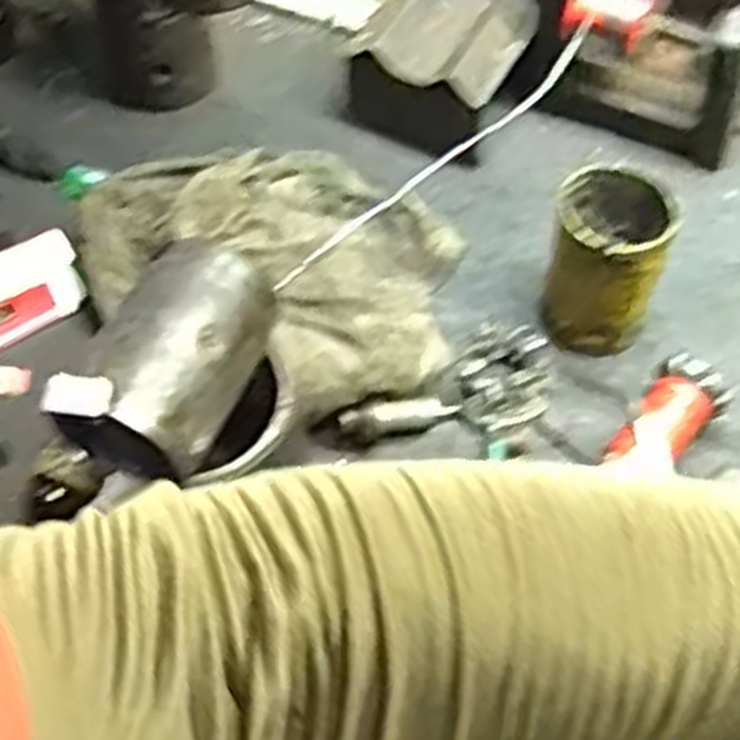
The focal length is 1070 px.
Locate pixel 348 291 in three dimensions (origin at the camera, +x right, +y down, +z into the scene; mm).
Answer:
(-14, -51, 697)

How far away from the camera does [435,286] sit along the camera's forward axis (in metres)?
0.788

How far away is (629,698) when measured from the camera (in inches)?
10.14

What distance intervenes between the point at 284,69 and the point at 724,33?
38.4cm

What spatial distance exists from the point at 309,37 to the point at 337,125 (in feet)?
0.343

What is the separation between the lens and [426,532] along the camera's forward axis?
9.92 inches

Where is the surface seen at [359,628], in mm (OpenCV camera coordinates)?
(-2, 57, 241)

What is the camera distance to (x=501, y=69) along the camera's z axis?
31.79 inches

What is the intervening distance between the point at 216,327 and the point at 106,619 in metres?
0.323

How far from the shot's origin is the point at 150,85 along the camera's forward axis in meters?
0.875

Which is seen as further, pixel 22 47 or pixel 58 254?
pixel 22 47

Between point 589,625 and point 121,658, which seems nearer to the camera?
point 121,658

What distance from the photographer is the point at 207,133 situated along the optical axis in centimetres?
90.3

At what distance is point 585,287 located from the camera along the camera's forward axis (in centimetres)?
68.6

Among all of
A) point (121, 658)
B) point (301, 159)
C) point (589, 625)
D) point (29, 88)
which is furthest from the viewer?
point (29, 88)

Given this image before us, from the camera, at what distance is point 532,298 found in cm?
76.3

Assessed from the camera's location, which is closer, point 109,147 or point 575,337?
point 575,337

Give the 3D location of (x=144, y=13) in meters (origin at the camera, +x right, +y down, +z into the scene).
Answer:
(-0.176, -0.279, 0.835)

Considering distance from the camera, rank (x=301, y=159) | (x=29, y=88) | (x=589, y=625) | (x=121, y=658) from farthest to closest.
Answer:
(x=29, y=88)
(x=301, y=159)
(x=589, y=625)
(x=121, y=658)

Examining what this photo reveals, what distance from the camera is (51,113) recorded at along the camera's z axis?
904 mm

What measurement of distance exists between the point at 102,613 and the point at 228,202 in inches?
20.42

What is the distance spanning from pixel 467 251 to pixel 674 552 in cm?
55.7
